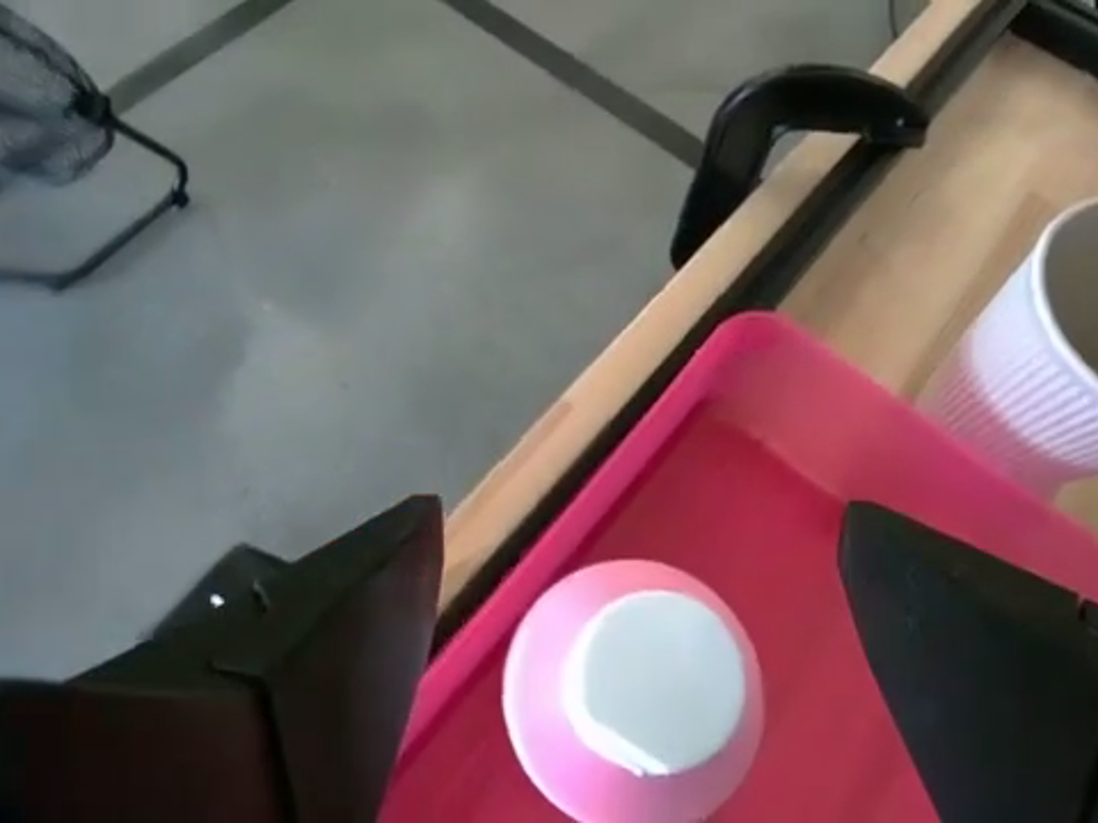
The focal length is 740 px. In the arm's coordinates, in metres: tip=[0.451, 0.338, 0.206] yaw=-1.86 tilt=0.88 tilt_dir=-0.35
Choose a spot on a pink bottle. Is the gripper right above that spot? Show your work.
Pink bottle: at (637, 689)
Spot straight below the gripper: (638, 569)
Error right in the picture: about -0.001 m
Error up in the picture: about -0.018 m
Picture right, in the arm's axes = (cos(yaw), sin(yaw)) = (cos(-1.86), sin(-1.86)) = (-0.285, -0.958)
Picture up, in the arm's axes = (-sin(yaw), cos(yaw)) = (0.958, -0.285)
Move = error right * picture right + error up * picture up = -0.001 * (-0.285, -0.958) + (-0.018) * (0.958, -0.285) = (-0.017, 0.006) m
New position = tip + move = (0.451, 0.338) + (-0.017, 0.006) = (0.434, 0.344) m
Distance to move = sqrt((-0.017)^2 + 0.006^2) = 0.018 m
Lined up (within 0.02 m)? 0.018 < 0.02, so yes
